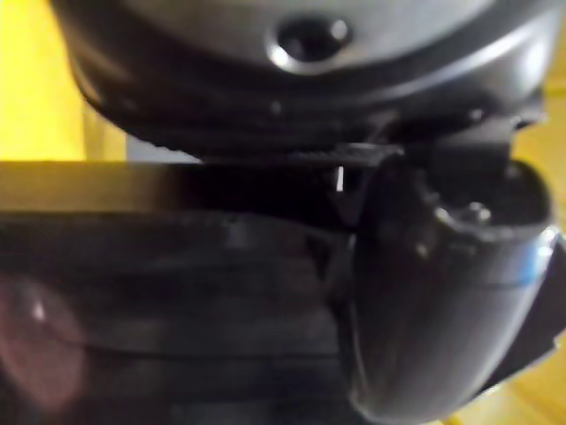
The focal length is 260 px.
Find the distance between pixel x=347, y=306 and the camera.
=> 3.0 in.
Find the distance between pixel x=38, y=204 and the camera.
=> 2.7 in.
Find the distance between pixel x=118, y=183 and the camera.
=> 3.0 in.
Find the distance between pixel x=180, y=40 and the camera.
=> 1.6 in.
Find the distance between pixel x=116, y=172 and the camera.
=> 3.1 in.
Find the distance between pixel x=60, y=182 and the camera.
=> 2.9 in.
